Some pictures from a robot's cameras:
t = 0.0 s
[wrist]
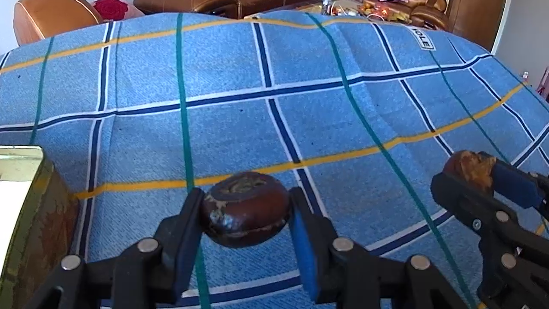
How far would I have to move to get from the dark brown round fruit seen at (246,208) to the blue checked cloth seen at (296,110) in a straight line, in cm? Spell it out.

Fifteen centimetres

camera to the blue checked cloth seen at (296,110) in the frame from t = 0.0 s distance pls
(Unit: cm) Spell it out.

Twenty-three centimetres

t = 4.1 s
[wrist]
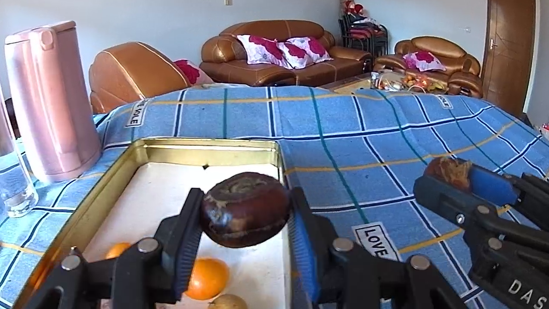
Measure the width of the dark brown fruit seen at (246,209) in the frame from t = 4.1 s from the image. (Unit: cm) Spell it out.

Four centimetres

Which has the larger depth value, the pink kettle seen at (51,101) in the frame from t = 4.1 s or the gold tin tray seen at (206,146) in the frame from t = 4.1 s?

The gold tin tray

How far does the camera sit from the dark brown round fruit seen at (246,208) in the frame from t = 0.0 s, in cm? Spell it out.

Ten centimetres

